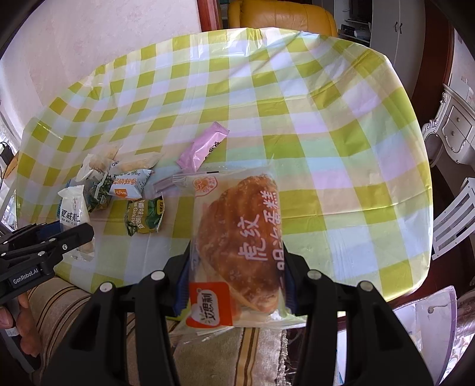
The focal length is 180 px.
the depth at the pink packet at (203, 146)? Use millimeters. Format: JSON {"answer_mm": 241}
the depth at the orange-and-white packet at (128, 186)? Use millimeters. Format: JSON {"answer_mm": 206}
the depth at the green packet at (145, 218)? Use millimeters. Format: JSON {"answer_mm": 186}
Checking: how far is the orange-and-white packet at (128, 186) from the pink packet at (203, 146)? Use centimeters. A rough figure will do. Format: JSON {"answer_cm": 12}
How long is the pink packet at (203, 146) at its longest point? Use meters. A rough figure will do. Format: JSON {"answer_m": 0.08}
